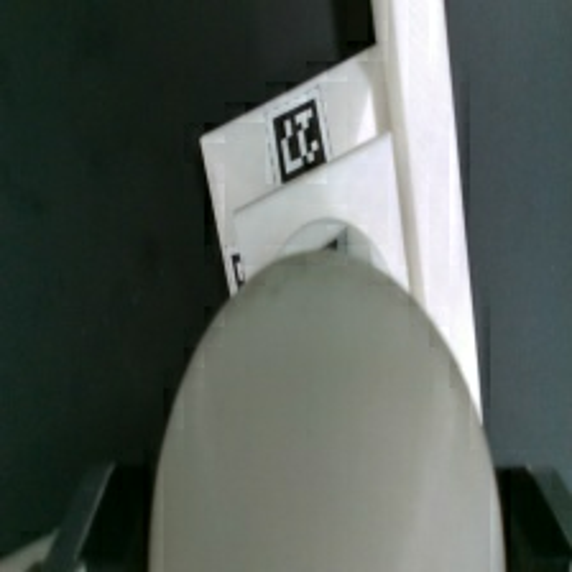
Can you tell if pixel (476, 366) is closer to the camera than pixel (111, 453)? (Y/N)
Y
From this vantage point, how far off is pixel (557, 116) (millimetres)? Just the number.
201
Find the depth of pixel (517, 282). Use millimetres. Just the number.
212
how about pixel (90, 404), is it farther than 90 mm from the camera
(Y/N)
Y
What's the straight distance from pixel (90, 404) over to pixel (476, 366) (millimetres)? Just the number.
190
